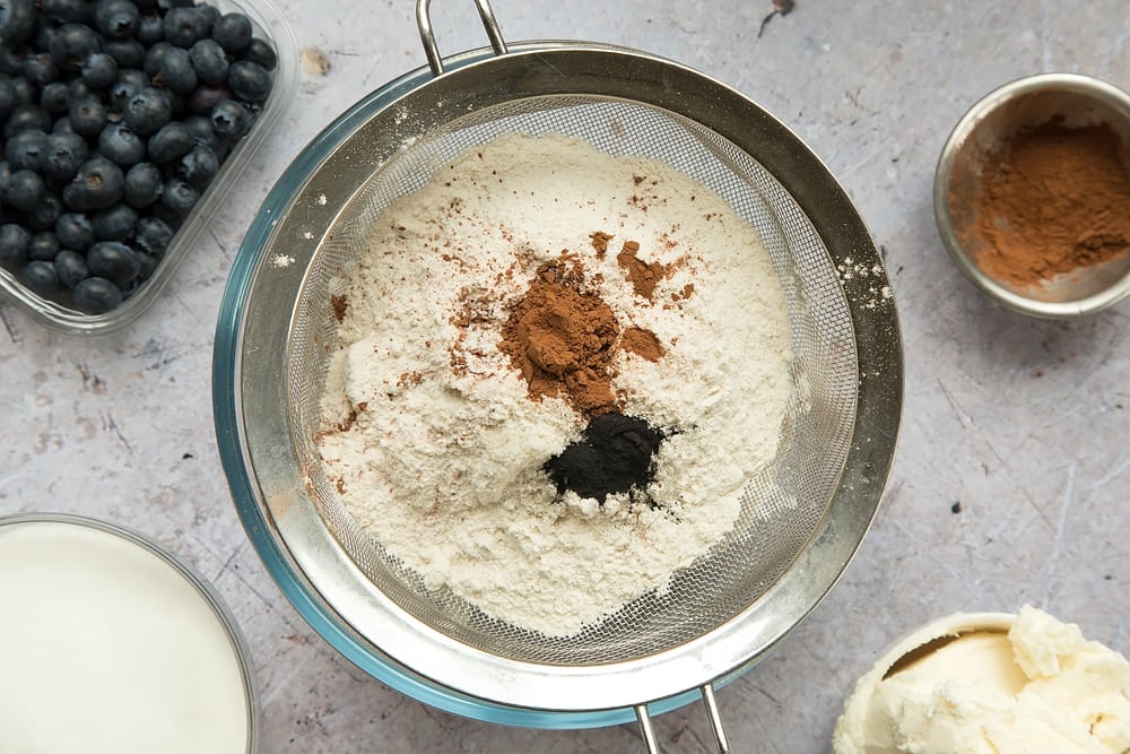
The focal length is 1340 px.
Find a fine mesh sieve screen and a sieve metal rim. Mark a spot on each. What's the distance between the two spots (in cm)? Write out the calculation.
Fine mesh sieve screen: pixel (765, 493), depth ≈ 44.3 cm
Sieve metal rim: pixel (298, 517), depth ≈ 41.8 cm
Gap across the image ≈ 15.0 cm
Depth gap = 44.3 − 41.8 = 2.5 cm
Straight-line distance = √(gap across the image² + depth gap²) = √(15.0² + 2.5²) = 15.2 cm
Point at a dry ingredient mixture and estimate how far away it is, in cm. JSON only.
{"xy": [553, 379], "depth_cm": 40.7}
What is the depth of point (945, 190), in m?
0.45
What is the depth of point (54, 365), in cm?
45.7
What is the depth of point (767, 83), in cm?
46.8
